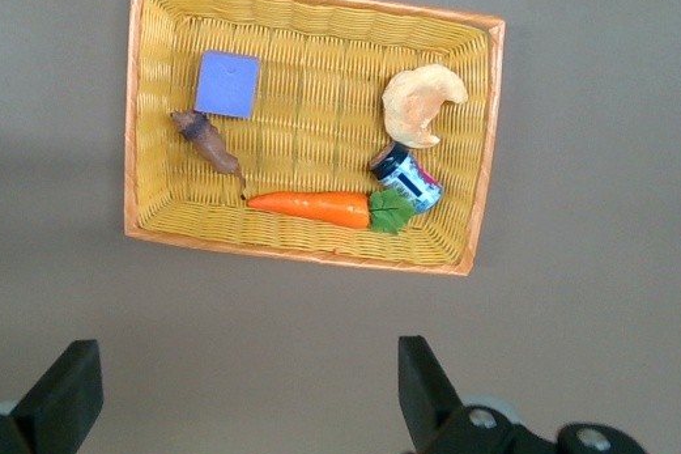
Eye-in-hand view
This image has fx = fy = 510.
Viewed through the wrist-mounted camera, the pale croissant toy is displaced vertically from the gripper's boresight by eight centimetres up.
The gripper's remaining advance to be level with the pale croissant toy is thirty-nine centimetres.
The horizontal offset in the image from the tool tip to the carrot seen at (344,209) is eight centimetres right.
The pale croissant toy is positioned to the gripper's right.
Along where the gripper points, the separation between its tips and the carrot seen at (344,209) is forty-two centimetres.
